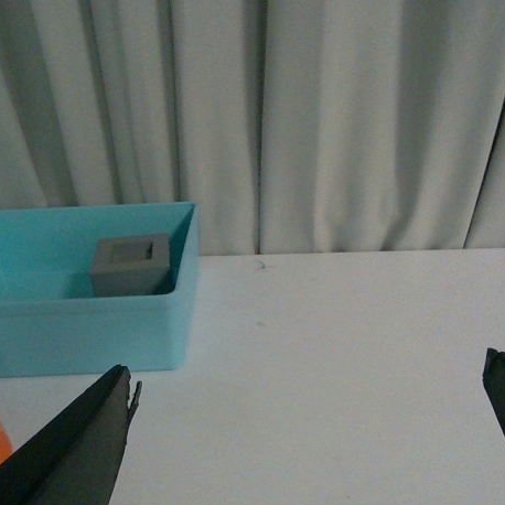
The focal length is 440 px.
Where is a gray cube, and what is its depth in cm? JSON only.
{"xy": [130, 265], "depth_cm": 50.3}
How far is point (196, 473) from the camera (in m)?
0.370
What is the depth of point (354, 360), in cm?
48.5
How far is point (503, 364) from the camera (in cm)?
9.5
